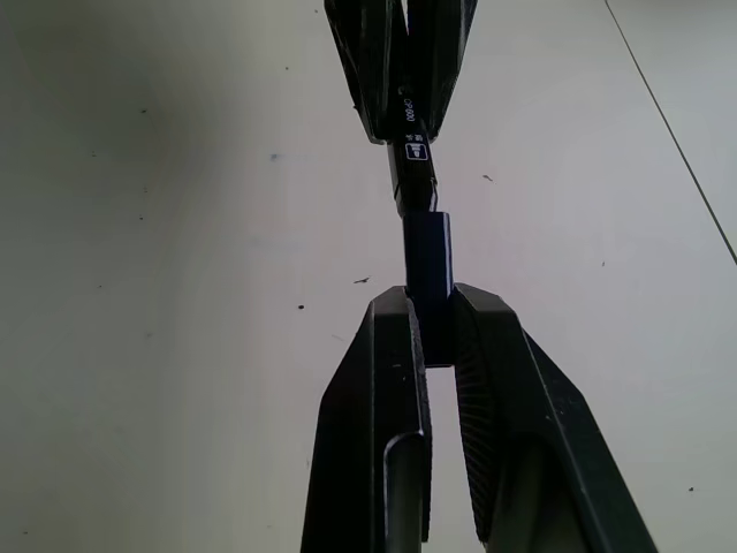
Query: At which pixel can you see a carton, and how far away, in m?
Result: I can't tell, because I don't see any carton.
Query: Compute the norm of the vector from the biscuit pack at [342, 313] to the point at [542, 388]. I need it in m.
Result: This photo doesn't show any biscuit pack.
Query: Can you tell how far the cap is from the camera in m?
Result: The distance between the lens and the cap is 0.099m.
